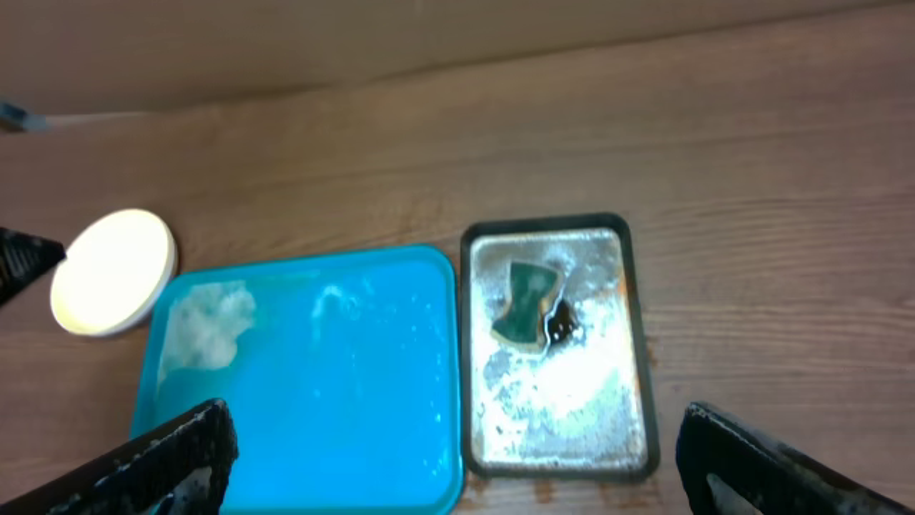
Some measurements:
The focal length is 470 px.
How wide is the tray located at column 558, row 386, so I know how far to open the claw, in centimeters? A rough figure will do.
19
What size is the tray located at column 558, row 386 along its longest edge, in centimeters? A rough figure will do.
28
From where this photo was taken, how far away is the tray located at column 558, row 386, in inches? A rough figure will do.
19
